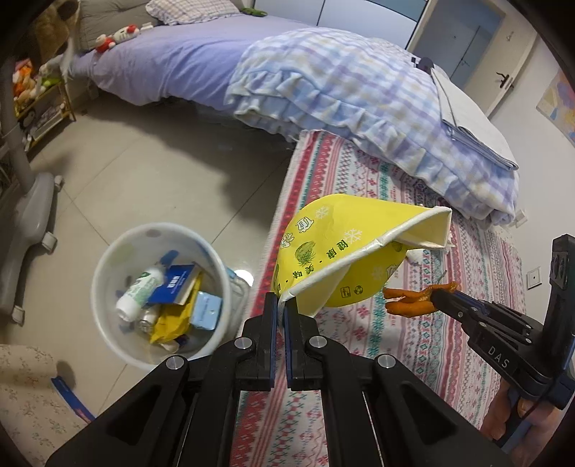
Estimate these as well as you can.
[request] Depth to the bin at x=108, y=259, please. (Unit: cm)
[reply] 20.0 cm or so.
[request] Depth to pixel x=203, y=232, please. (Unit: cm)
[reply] 54.7 cm or so.
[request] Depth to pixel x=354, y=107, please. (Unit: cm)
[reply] 30.3 cm or so.
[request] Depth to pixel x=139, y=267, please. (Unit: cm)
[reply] 26.8 cm or so.
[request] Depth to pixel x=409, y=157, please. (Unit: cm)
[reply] 30.0 cm or so.
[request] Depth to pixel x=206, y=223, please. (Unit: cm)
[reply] 56.0 cm or so.
